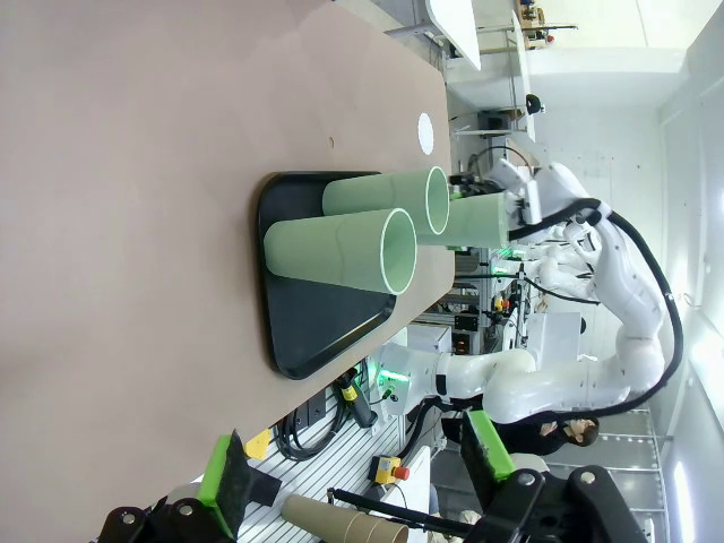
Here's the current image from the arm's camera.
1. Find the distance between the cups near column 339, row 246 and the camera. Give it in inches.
Roughly 16in from the viewpoint.
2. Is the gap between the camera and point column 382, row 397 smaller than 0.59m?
no
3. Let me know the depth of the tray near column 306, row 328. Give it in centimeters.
I'd say 54cm.
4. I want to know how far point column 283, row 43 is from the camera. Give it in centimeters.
Close to 46cm.
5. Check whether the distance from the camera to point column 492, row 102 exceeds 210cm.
yes
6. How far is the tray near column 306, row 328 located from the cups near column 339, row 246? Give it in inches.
approx 7in
